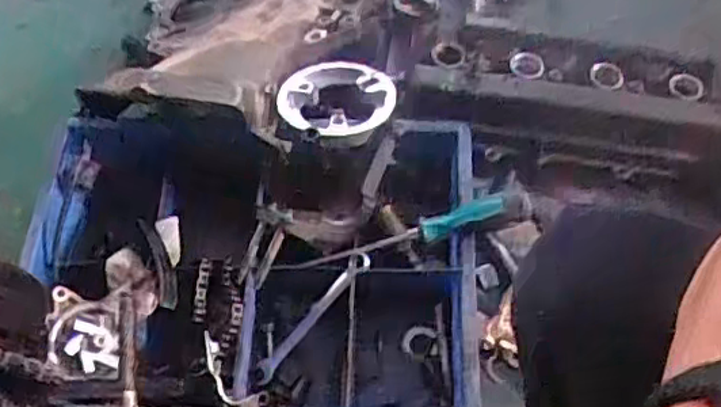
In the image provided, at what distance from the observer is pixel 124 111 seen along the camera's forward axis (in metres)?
0.766

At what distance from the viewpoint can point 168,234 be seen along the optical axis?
0.753 m

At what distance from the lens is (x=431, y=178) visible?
85.4 cm

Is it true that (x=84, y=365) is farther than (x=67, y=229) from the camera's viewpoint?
No

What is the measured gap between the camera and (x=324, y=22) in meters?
0.897

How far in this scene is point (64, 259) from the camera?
0.758m

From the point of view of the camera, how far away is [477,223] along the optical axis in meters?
0.725

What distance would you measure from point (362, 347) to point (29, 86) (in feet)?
1.745

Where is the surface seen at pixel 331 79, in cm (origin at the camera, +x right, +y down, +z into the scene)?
(-3.1, -13.2, 81.7)

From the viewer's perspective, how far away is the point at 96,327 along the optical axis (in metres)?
0.700

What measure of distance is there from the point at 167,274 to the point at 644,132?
52.5cm

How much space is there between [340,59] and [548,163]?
0.260 metres

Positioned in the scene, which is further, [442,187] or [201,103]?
[442,187]

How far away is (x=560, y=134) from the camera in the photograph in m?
0.838

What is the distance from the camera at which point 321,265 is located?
750 mm

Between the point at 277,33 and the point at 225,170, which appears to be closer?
the point at 225,170

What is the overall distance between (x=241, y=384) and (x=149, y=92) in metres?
0.297

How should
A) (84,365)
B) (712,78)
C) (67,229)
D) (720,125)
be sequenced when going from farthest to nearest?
(712,78), (720,125), (67,229), (84,365)

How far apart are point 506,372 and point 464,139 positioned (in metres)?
0.247

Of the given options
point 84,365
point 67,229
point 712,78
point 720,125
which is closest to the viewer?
point 84,365

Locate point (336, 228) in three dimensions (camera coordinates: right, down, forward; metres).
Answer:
(-0.023, 0.025, 0.752)

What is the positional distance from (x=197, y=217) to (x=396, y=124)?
0.237 meters

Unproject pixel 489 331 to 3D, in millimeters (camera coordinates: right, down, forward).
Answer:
(131, 129, 777)
